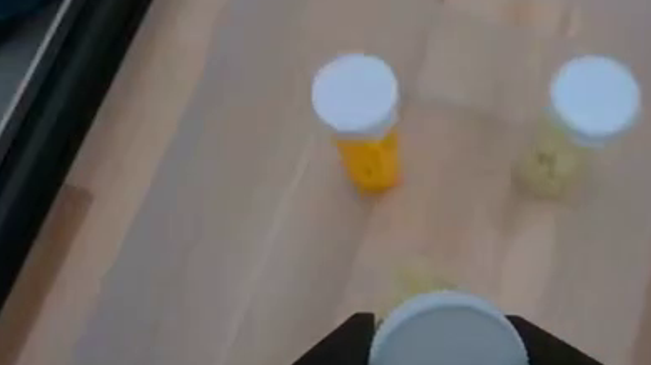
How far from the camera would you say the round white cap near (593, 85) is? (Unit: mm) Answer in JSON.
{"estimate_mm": 173}
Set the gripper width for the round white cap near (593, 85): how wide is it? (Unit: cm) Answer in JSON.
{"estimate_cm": 2.6}
